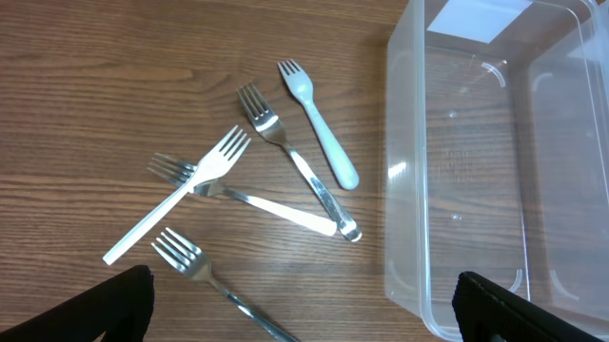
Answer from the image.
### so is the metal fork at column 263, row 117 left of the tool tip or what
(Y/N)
Y.

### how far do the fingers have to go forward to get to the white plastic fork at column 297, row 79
270 mm.

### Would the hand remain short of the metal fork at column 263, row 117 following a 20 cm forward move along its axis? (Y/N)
Y.

